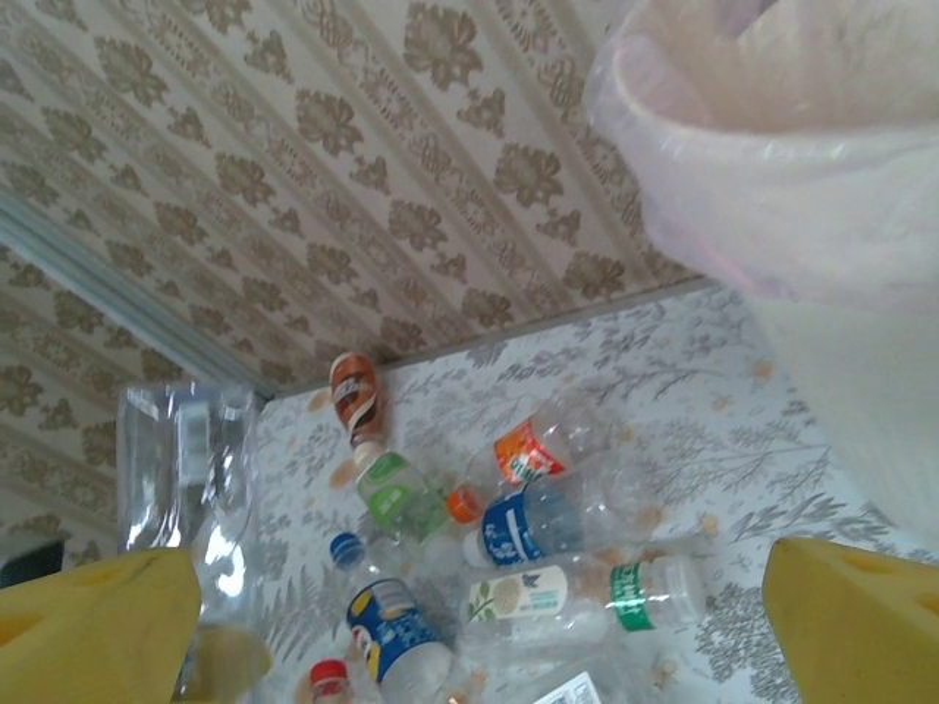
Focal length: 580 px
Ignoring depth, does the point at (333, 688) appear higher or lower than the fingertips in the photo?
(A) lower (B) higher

(A)

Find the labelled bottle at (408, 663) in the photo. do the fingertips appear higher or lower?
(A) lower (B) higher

(B)

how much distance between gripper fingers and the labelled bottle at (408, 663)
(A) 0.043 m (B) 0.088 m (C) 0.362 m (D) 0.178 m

(C)

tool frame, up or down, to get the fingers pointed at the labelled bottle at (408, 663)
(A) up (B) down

(B)

